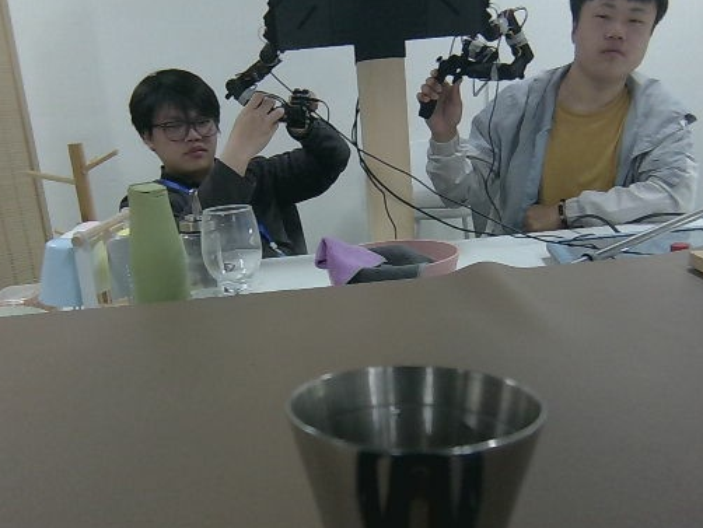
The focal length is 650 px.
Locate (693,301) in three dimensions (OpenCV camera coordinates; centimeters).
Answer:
(32.0, 3.5, 60.4)

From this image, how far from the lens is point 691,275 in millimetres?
684

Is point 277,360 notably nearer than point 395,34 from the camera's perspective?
Yes

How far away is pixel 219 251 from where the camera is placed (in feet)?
2.727

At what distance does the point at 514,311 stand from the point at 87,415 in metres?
0.387

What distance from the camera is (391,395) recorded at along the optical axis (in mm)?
169

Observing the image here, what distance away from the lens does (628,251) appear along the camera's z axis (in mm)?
1048

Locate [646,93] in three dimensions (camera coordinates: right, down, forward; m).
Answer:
(0.682, -0.395, 1.516)

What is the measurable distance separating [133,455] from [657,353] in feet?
1.277

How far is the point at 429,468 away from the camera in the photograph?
0.131 metres

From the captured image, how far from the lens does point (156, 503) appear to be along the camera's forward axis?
1.184 feet

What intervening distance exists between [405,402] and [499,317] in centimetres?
46.0

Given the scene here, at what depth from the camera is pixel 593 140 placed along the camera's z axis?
5.098ft

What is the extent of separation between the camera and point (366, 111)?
4.299 feet

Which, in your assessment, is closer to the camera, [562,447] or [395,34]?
[562,447]

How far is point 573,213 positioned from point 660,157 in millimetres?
228

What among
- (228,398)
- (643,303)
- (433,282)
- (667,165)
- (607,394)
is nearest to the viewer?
(607,394)

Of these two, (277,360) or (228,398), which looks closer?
(228,398)

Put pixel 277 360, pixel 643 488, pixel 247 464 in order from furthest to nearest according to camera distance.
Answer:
pixel 277 360, pixel 247 464, pixel 643 488

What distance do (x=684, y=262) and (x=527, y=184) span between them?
912mm

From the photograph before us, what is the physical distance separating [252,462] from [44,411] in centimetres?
20.6

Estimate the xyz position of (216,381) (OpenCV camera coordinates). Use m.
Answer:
(-0.109, 0.095, 0.524)

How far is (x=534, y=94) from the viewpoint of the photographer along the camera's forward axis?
1.601m
